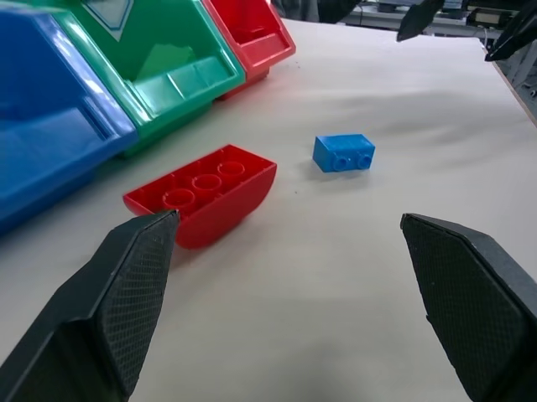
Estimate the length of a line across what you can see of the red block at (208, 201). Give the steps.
Real size ≈ 3.7 cm
Edges: (190, 163), (224, 234)
Size in the image = √((224 − 190)² + (234 − 163)²) = 79 px
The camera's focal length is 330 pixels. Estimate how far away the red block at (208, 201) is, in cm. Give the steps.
Depth = focal length × real size ÷ size in the image = 330 × 3.7 ÷ 79 = 15.5 cm
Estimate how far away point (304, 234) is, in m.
0.160
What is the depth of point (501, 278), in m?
0.063
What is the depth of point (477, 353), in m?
0.067
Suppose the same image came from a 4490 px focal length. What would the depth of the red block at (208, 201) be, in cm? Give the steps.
Depth = focal length × real size ÷ size in the image = 4490 × 3.7 ÷ 79 = 210.3 cm
